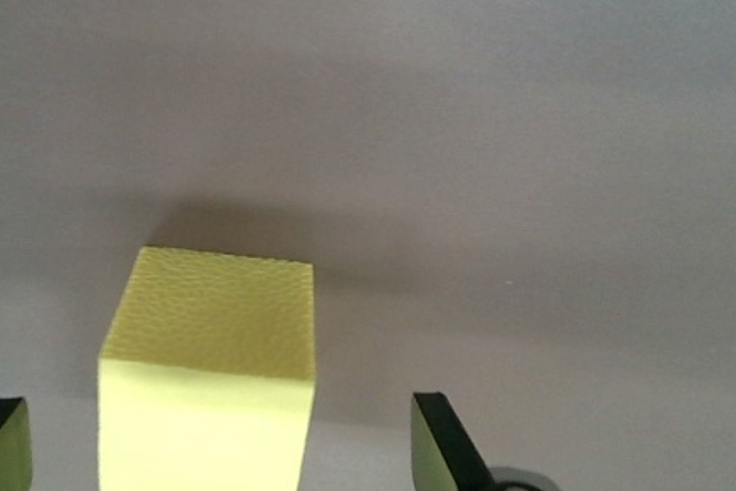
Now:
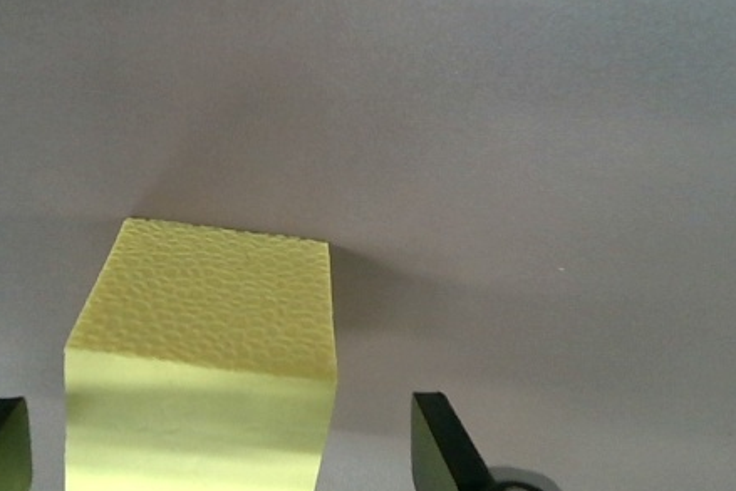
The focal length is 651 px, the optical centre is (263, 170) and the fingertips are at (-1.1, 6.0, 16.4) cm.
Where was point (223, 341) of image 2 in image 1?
[225, 350]
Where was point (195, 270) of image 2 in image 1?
[200, 291]
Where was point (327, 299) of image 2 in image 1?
[309, 313]
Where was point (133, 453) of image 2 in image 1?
[154, 442]
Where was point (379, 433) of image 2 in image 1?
[368, 423]
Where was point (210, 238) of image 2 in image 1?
[213, 263]
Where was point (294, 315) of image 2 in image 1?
[282, 327]
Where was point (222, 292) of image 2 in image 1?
[223, 309]
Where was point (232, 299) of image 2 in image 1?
[231, 315]
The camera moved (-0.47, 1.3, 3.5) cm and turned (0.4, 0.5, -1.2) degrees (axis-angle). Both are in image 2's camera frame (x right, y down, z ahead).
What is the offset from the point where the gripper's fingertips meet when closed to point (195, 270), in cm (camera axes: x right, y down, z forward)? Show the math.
Match in image 1: (200, 291)
Lens distortion: small
With the camera's turn undone = (200, 291) rotated by (-0.4, -0.5, 1.2) degrees = (192, 294)
Disparity in y = 294 - 270 = 24 px
Pixels from centre = 294 - 170 = 124 px
Depth = (focal length * move down - pixels from centre * move ahead) / disparity = (651 * 1.3 - 124 * 3.5) / 24 = (846.3 - 434) / 24 = 412.3 / 24 = 17.2 cm
Right of the camera = (x - centre x) * depth / focal length = (195 - 263) * 17.2 / 651 = -1.8 cm
Down from the camera = (y - centre y) * depth / focal length = (270 - 170) * 17.2 / 651 = 2.6 cm
Offset = (right, down, depth) - fingertips = (-1.8, 2.6, 17.2) - (-1.1, 6.0, 16.4) = (-0.7, -3.4, 0.8) cm
Between the fingers? no
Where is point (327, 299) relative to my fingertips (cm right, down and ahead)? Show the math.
Match in image 1: (309, 313)
Lens distortion: small
With the camera's turn undone = (309, 313) rotated by (-0.4, -0.5, 1.2) degrees = (300, 319)
Disparity in x = 300 - 327 = -27 px
Pixels from centre = 300 - 263 = 37 px
Depth = (focal length * move right - pixels from centre * move ahead) / disparity = (651 * (-0.47) - 37 * 3.5) / (-27) = (-305.97 - 129.5) / (-27) = -435.47 / (-27) = 16.1 cm
Right of the camera = (x - centre x) * depth / focal length = (327 - 263) * 16.1 / 651 = 1.6 cm
Down from the camera = (y - centre y) * depth / focal length = (299 - 170) * 16.1 / 651 = 3.2 cm
Offset = (right, down, depth) - fingertips = (1.6, 3.2, 16.1) - (-1.1, 6.0, 16.4) = (2.7, -2.8, -0.3) cm
Between the fingers? no
